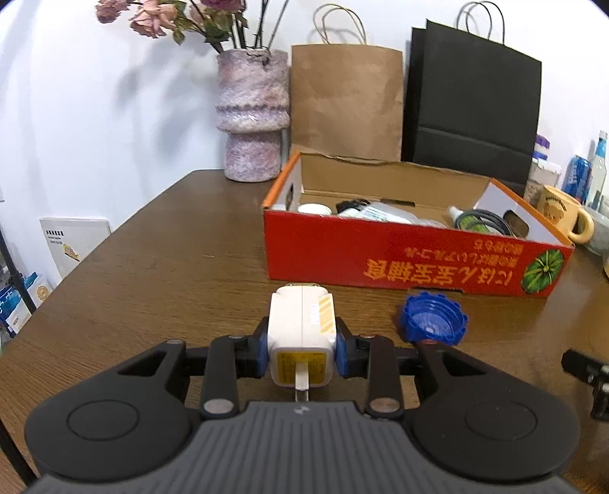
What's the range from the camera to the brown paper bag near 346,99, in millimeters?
The depth is 442mm.
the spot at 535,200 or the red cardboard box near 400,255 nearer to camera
That's the red cardboard box near 400,255.
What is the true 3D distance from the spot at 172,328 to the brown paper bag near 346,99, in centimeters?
Somewhere around 44.6cm.
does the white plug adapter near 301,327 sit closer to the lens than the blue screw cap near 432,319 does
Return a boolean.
True
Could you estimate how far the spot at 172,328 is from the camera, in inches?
Estimated at 8.0in.
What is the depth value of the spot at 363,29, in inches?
Depth: 15.8in.
